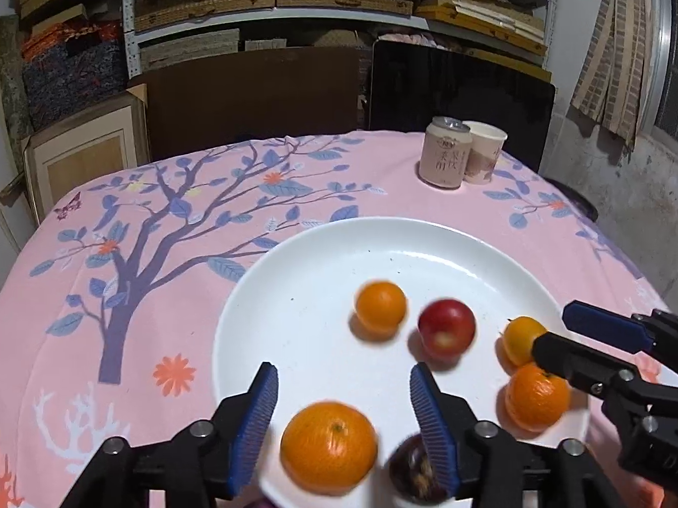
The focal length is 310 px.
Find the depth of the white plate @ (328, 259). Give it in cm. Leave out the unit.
25.5
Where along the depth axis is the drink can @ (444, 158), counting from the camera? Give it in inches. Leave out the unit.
14.3
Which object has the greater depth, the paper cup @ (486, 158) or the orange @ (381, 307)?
paper cup
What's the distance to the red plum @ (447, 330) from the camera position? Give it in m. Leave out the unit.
0.180
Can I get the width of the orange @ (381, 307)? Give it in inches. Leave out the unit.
1.4
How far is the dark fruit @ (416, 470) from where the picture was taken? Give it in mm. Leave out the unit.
134
